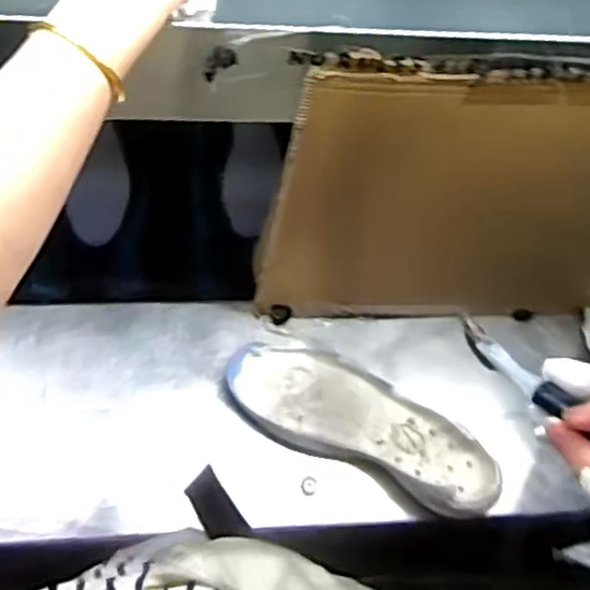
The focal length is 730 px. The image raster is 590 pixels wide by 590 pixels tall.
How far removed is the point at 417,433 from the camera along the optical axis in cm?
79.2

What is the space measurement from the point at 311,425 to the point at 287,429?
0.085 feet

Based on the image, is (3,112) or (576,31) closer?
(3,112)

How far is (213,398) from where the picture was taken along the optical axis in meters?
0.778

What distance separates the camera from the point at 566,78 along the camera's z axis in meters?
0.506

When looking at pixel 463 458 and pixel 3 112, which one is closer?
pixel 3 112

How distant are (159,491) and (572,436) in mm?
443

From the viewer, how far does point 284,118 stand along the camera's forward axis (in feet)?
1.687

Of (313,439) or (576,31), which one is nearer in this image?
(576,31)

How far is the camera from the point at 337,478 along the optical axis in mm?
769

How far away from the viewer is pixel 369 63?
47.8 centimetres

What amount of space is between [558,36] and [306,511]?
49.1 cm

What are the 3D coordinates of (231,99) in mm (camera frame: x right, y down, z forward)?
(-45, -135, 489)

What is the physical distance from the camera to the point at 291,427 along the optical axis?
782mm

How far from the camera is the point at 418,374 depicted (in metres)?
0.818

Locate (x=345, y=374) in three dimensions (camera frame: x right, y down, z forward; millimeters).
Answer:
(52, 84, 815)

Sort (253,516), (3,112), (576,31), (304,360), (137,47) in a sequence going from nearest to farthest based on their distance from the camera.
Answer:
1. (3,112)
2. (137,47)
3. (576,31)
4. (253,516)
5. (304,360)

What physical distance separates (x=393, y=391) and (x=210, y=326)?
0.209 metres

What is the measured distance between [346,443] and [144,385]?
218 millimetres

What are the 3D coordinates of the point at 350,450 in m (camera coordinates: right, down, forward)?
(0.054, 0.158, 0.784)

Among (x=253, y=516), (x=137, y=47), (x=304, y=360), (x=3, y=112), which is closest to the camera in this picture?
(x=3, y=112)

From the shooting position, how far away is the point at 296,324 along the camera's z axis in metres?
0.838

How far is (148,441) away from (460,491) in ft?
1.022
